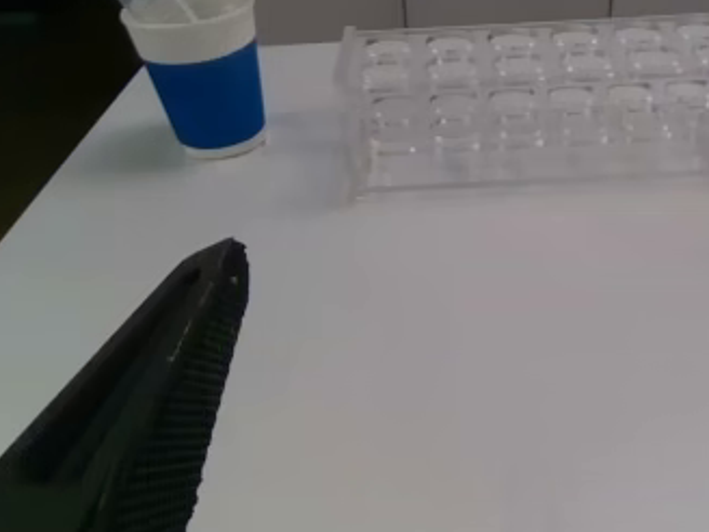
(1) Q: distance between the point at (381,288) and the point at (331,189) (cm)? A rough figure will do.
Solution: Around 10 cm.
(2) Of the point at (381,288) and the point at (331,189), which has the smaller depth?
Solution: The point at (381,288).
(3) Say which is nearer to the lens: the point at (234,16) or the point at (366,280).
Solution: The point at (366,280).
(4) What's the z-distance of the point at (20,407) from the camera (cm)? A rough figure will do.
Solution: Around 32 cm.
(5) How far away does the point at (556,137) sit from the point where this was shot (cm)? A rough figure will do.
Solution: Around 39 cm.
(6) How far do you reckon the point at (565,65) is from the point at (20,407) (cm)? A rough figure will do.
Solution: Around 32 cm.
(7) How far off is the point at (565,65) from whoever took this picture (cm)? A rough figure will do.
Solution: Around 38 cm.
